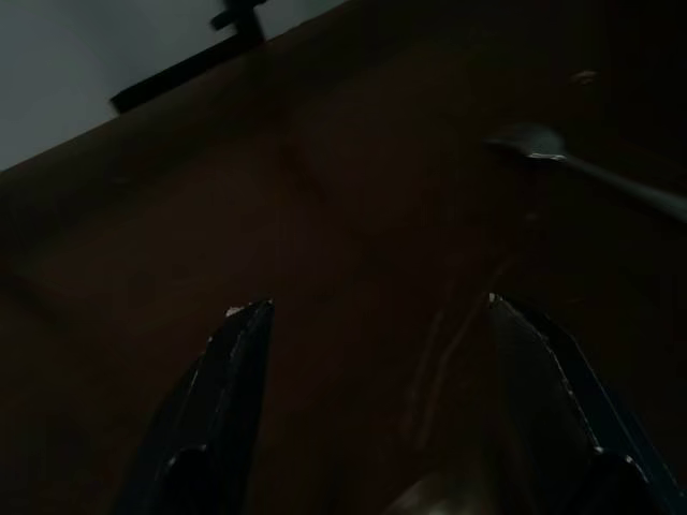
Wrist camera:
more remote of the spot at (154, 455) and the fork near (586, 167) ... the fork near (586, 167)
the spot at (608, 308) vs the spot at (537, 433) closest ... the spot at (537, 433)
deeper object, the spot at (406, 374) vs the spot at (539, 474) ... the spot at (406, 374)
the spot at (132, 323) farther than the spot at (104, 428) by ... 51mm
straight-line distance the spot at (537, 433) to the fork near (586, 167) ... 220mm
